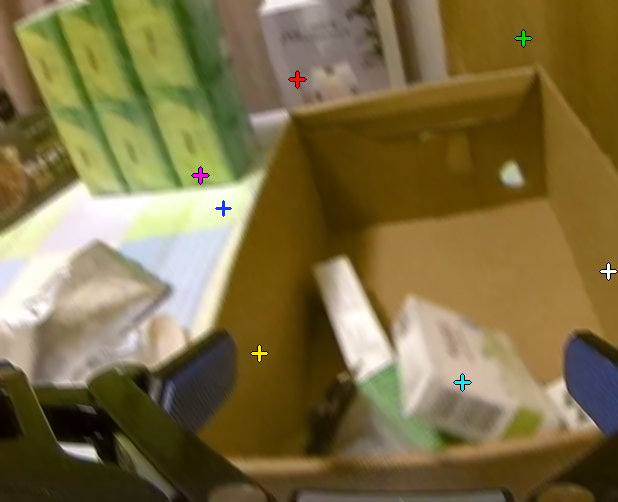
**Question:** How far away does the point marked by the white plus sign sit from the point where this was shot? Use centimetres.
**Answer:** 30.6 cm

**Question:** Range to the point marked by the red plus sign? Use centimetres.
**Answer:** 63.2 cm

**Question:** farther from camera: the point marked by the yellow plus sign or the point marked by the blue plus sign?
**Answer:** the point marked by the blue plus sign

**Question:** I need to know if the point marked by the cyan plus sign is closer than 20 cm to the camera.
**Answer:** no

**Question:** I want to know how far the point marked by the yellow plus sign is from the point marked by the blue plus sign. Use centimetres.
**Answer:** 33.7 cm

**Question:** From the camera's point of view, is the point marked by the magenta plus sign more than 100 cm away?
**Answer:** no

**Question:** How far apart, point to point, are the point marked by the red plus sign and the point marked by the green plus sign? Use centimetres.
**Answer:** 33.5 cm

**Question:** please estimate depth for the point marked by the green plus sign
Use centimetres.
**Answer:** 70.3 cm

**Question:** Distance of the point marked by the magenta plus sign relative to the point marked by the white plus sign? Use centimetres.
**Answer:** 48.8 cm

